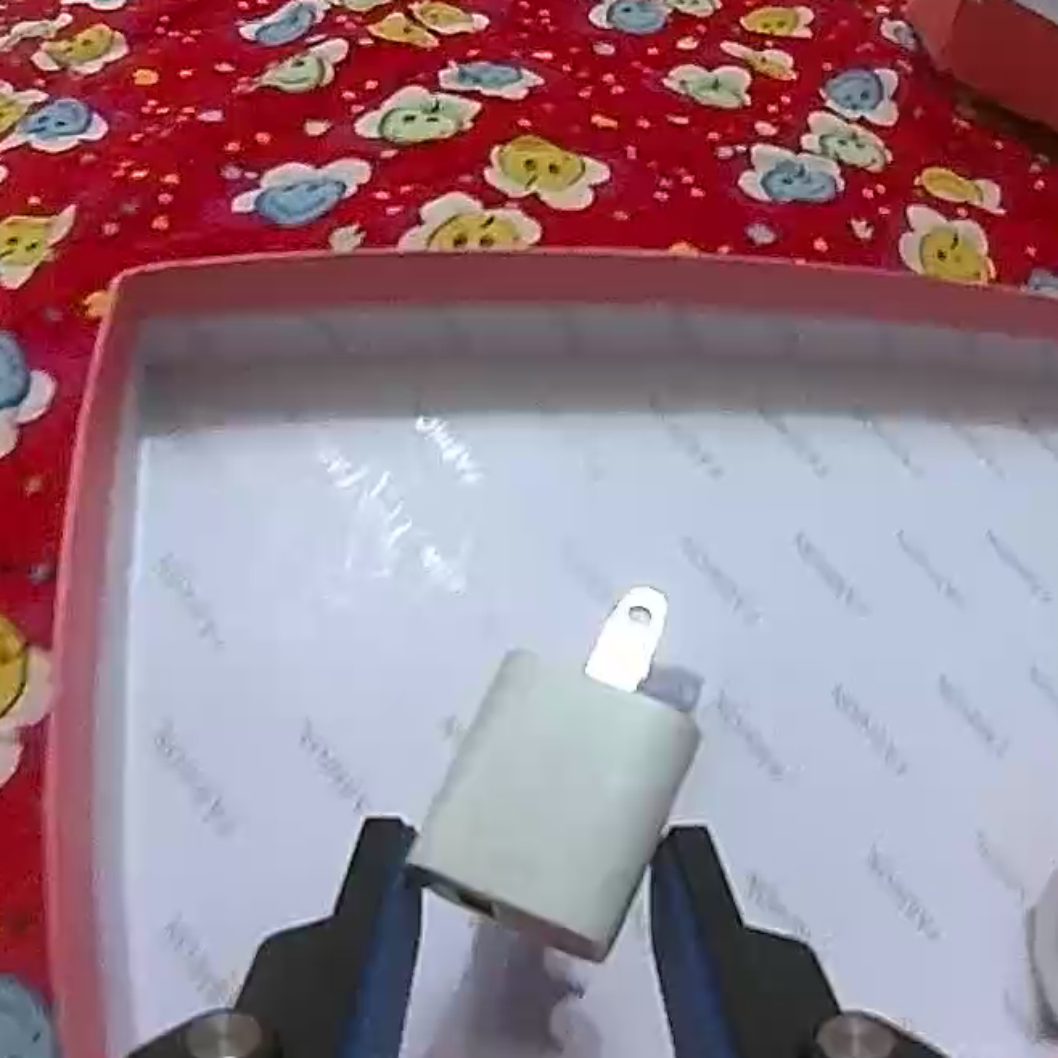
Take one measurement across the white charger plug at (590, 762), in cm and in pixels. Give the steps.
Physical span ≈ 2.4 cm
Opposite edges: (476, 713), (672, 798)
Apparent span = √((672 - 476)² + (798 - 713)²) = 214 px
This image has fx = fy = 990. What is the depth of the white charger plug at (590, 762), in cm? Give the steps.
Distance from the camera = focal length × physical span / apparent span = 990 × 2.4 / 214 = 11.1 cm
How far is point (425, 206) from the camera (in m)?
0.25
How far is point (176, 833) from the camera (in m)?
0.16
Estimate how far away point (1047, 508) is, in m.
0.23
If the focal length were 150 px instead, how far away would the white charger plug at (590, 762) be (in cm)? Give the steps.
Distance from the camera = focal length × physical span / apparent span = 150 × 2.4 / 214 = 1.7 cm
